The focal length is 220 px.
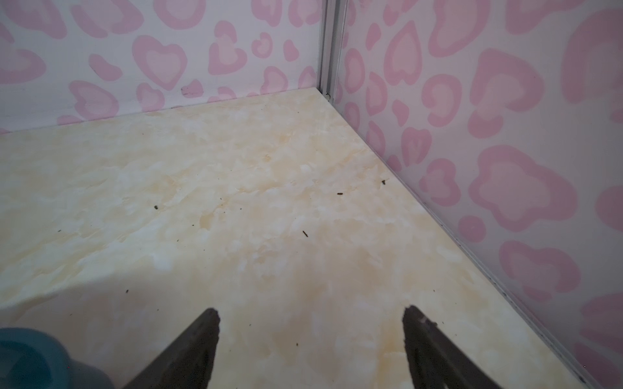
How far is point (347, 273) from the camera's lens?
0.208 meters

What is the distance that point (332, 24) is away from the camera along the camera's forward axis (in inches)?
15.49

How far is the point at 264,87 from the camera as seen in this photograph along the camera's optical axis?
1.470 feet

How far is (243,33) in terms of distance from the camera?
0.374m

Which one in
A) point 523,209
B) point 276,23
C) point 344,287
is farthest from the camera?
point 276,23

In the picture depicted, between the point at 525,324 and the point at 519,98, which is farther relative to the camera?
the point at 519,98

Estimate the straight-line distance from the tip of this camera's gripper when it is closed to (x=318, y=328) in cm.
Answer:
9.8

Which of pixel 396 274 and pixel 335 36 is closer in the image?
pixel 396 274

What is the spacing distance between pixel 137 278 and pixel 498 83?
385 mm

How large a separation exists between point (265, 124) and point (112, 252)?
24.5 centimetres

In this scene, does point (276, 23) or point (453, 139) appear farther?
point (276, 23)

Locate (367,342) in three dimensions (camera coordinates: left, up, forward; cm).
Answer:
(-4.6, -11.0, 17.4)

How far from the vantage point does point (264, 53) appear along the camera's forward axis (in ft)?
1.333

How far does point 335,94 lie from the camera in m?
0.482

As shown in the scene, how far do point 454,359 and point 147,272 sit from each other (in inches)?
9.20

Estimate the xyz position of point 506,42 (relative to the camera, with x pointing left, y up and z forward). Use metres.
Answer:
(-0.186, 0.135, 0.206)

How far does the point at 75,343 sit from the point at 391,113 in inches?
16.86

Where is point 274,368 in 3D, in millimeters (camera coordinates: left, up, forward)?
(26, -120, 160)

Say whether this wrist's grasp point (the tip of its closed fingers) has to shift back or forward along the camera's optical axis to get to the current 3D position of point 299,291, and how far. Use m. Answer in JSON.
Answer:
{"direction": "forward", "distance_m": 0.101}

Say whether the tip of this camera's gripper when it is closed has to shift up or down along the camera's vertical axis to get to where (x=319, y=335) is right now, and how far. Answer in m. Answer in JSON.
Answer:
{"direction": "down", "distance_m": 0.055}

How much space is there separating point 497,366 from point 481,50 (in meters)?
0.271

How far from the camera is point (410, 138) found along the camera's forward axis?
332 mm

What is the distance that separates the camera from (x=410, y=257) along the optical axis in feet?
0.726

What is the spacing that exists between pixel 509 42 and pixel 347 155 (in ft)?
0.629

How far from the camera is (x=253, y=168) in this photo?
290 mm

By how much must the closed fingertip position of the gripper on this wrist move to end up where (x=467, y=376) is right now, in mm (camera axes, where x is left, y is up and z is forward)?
(-44, 4, -35)

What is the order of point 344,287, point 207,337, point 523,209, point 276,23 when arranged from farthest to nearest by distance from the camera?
point 276,23 > point 523,209 > point 344,287 > point 207,337
